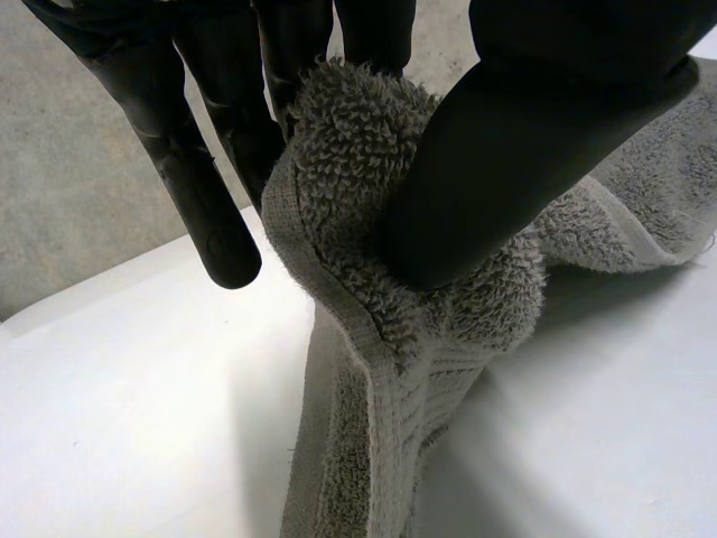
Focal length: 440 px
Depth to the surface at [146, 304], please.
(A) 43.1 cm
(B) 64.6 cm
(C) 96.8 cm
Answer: A
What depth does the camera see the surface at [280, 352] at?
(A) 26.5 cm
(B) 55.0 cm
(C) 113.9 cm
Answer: A
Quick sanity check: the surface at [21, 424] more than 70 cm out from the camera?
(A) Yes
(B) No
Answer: B
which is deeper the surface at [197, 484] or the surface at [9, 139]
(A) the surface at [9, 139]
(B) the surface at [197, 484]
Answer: A
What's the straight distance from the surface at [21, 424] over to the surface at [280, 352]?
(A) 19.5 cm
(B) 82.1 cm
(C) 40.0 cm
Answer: A
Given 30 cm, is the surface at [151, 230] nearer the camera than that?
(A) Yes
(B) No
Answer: B
